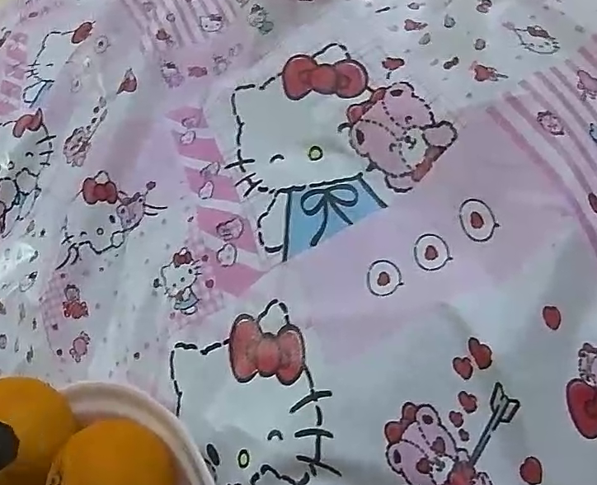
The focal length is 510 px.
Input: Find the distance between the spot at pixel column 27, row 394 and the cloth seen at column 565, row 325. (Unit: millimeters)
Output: 237
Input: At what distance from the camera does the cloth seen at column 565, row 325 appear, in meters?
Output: 0.162
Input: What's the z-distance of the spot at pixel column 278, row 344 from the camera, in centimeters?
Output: 21.2
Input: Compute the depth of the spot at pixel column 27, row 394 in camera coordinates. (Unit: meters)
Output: 0.214
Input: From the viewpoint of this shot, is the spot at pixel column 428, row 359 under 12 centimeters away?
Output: no
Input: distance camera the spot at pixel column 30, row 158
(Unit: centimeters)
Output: 39.1
